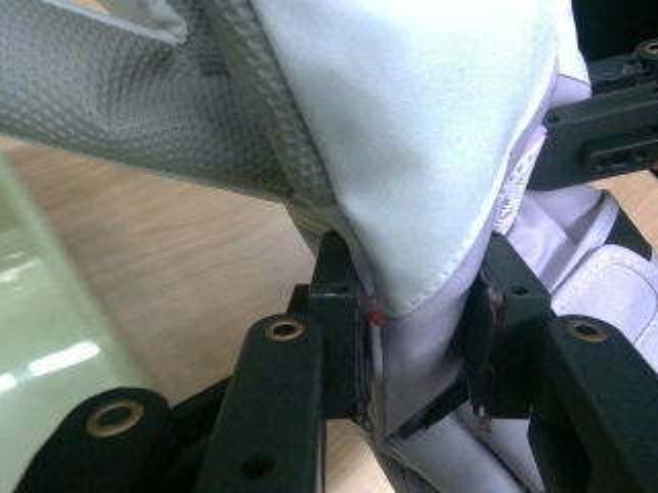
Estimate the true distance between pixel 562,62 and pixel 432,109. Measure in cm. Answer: 7.7 cm
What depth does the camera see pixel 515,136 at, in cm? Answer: 7.6 cm
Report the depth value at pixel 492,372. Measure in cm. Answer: 7.2 cm
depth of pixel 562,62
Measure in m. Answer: 0.117 m
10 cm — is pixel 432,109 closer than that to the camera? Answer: yes
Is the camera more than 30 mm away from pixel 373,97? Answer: yes
